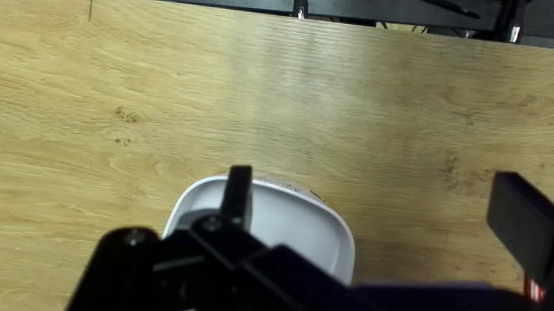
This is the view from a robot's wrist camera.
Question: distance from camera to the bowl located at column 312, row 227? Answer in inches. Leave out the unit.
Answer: 17.8

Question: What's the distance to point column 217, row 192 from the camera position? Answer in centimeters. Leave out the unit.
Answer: 44.6

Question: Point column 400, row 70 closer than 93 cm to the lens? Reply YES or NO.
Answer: YES

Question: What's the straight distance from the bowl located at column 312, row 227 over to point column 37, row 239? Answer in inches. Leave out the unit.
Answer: 11.6

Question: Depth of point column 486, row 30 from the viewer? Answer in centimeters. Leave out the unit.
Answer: 52.0

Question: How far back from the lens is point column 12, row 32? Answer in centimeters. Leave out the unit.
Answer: 45.0

